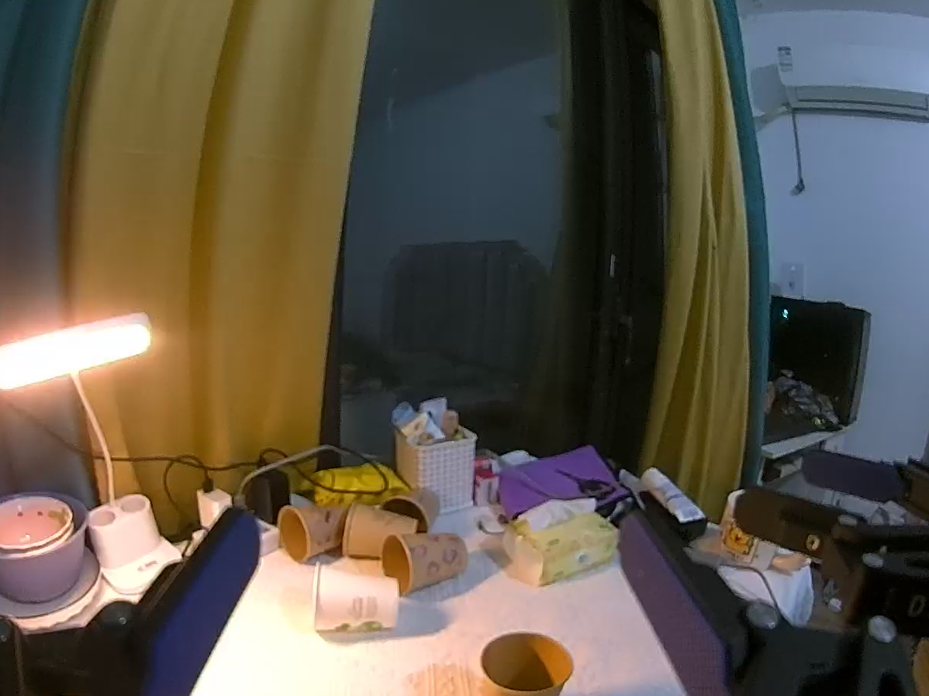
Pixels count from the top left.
If you cropped inward from the left edge of this photo, which would be cut off first, the plain tan paper cup @ [526, 670] or the white paper cup @ [350, 604]?
Answer: the white paper cup
If the camera image is displayed rotated a half-turn, which side, right or left, would the white paper cup @ [350, 604] be on relative to the plain tan paper cup @ [526, 670]?
Answer: right
